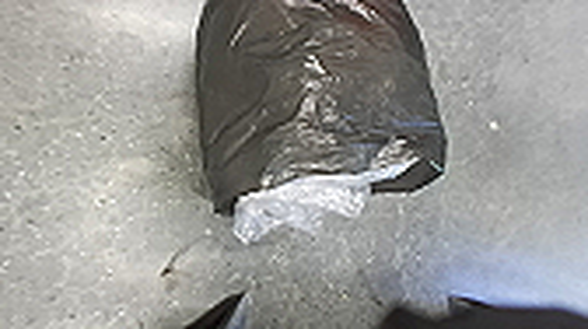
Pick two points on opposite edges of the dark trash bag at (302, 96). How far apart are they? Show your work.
Real size ≈ 24.7 cm
Opposite edges: (200, 108), (430, 82)
Size in the image = √((430 − 200)² + (108 − 82)²) = 231 px
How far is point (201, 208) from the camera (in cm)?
47.1
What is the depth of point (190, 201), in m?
0.47
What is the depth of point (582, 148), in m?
0.81
